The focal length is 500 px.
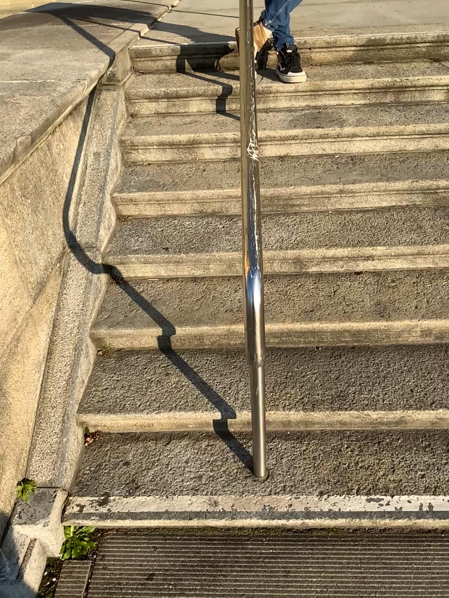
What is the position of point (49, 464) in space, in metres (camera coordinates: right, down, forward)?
(-0.56, 0.56, 1.60)

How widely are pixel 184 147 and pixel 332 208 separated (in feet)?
2.57

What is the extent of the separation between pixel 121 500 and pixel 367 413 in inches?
33.7

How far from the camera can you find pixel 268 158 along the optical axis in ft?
7.58

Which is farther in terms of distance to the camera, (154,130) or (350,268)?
(154,130)

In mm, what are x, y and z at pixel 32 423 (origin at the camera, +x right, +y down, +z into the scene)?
(-620, 424, 1611)

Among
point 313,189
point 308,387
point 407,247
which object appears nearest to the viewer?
point 308,387

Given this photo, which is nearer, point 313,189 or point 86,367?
point 86,367

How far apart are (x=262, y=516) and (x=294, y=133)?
67.5 inches

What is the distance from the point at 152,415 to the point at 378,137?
165cm

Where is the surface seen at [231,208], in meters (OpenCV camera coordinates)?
(0.04, -0.38, 2.24)

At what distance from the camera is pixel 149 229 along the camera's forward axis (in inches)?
85.3

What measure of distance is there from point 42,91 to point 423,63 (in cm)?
196

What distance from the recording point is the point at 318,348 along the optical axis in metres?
1.92

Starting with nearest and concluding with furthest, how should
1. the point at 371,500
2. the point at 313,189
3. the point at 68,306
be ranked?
the point at 371,500, the point at 68,306, the point at 313,189

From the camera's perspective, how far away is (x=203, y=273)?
208cm

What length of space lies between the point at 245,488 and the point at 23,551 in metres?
0.68

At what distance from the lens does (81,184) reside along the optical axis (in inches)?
81.4

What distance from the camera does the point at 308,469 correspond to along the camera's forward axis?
5.34 feet

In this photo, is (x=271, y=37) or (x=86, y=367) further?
(x=271, y=37)

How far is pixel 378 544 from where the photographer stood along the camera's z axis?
5.06 feet

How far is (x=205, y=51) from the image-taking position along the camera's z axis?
2.76 meters

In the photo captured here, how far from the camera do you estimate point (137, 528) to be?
163 centimetres
